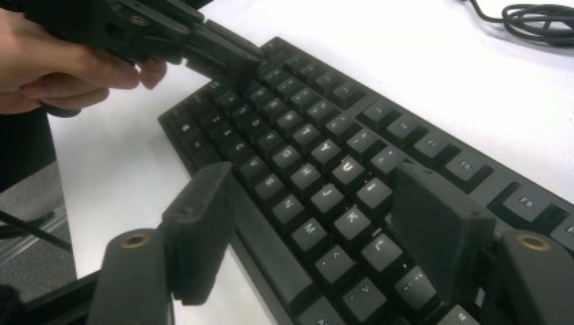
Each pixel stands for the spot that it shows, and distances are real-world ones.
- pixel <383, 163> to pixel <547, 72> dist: 13.7cm
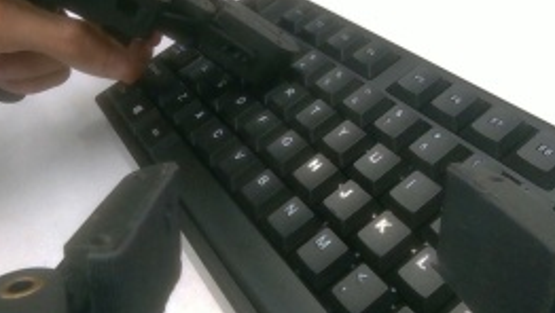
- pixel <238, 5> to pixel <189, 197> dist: 9.2cm
